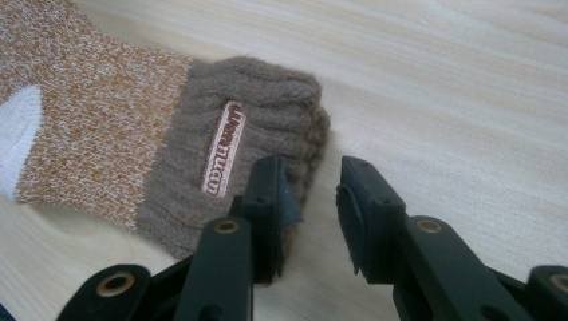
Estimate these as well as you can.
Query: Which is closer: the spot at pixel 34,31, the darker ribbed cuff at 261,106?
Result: The darker ribbed cuff at 261,106
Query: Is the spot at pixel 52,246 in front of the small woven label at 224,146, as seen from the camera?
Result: No
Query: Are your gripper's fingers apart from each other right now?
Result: Yes, they're apart.
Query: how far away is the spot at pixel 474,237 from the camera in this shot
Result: Around 122mm
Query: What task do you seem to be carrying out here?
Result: I seem to be reaching with an open gripper to grasp a knitted item lying on the table.
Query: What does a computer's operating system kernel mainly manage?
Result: Hardware resources and running processes
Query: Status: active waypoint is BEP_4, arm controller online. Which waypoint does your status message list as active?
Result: The active waypoint is BEP_4.
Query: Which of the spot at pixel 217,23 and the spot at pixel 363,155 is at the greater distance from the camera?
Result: The spot at pixel 217,23
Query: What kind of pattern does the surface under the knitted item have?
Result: A pale wood grain
